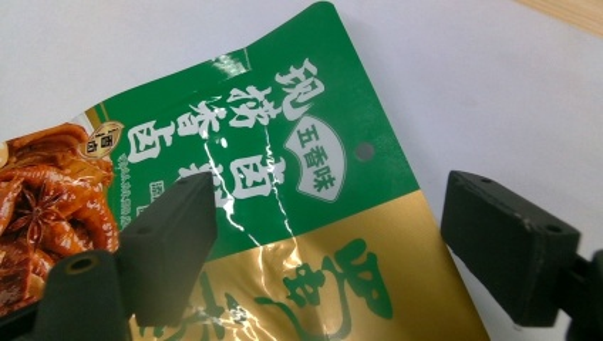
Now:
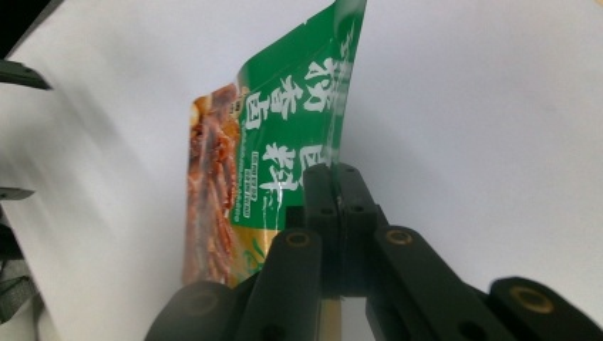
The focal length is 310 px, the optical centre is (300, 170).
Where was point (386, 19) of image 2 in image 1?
[252, 20]
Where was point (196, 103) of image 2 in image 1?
[1, 150]
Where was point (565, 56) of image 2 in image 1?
[471, 31]
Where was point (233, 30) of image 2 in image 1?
[69, 57]
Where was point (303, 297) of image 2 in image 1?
on the gripper
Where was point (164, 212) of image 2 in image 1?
out of view
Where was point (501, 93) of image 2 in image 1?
[406, 81]
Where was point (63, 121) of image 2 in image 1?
out of view
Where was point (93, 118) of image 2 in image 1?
out of view
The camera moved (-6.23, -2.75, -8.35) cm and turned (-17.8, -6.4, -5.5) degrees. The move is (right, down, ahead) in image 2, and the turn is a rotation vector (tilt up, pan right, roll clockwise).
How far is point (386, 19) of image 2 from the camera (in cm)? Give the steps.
Match in image 1: (252, 20)
Lens distortion: small
With the camera's turn undone = (252, 20) rotated by (17.8, 6.4, 5.5) degrees = (303, -126)
Parallax in y = -126 - 19 = -145 px
Pixels from centre = -126 - 170 = -296 px
Depth = (focal length · move down - pixels from centre · move ahead) / parallax = (310 · (-2.75) - (-296) · (-8.35)) / (-145) = (-852.5 - 2471.6) / (-145) = -3324.1 / (-145) = 22.9 cm
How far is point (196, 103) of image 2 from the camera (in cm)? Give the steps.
Match in image 1: (1, 150)
Lens distortion: small
With the camera's turn undone = (1, 150) rotated by (17.8, 6.4, 5.5) degrees = (49, 27)
Parallax in x = 49 - 196 = -147 px
Pixels from centre = 49 - 300 = -251 px
Depth = (focal length · move right - pixels from centre · move ahead) / parallax = (310 · (-6.23) - (-251) · (-8.35)) / (-147) = (-1931.3 - 2095.85) / (-147) = -4027.15 / (-147) = 27.4 cm
